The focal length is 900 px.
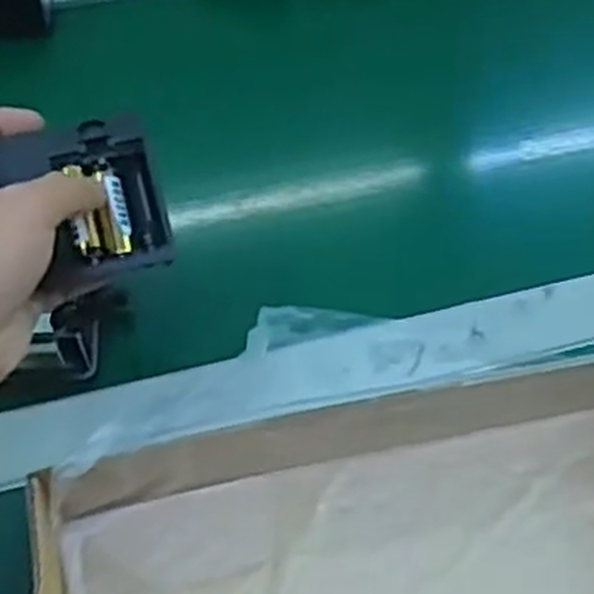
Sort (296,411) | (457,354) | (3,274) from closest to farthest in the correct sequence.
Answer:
(3,274)
(296,411)
(457,354)

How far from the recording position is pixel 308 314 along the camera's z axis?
49.7 centimetres

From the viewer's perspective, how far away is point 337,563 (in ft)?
1.389

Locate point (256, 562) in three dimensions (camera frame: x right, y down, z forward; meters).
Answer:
(-0.019, 0.125, 0.425)

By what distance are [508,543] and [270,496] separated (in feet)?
0.386

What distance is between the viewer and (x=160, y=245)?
0.436m

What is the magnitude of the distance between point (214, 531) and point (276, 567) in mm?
35

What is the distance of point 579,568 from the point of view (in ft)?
1.402

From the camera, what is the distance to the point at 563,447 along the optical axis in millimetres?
460

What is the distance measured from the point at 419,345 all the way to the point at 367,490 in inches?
3.71

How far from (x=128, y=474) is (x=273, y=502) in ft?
0.243

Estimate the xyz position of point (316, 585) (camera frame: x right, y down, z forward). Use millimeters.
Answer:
(9, 134, 418)

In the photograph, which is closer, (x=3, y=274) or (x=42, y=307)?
(x=3, y=274)

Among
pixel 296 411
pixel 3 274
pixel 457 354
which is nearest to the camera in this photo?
pixel 3 274

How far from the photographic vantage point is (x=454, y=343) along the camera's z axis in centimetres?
49.7

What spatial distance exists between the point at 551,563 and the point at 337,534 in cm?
10.4

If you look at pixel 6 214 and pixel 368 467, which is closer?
pixel 6 214

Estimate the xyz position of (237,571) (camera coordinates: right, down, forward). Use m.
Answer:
(-0.028, 0.128, 0.423)

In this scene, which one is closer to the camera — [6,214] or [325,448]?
[6,214]

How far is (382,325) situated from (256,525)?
0.136 meters

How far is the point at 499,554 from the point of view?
430 mm

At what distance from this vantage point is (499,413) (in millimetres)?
462

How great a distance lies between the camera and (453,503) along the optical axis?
44.0 cm
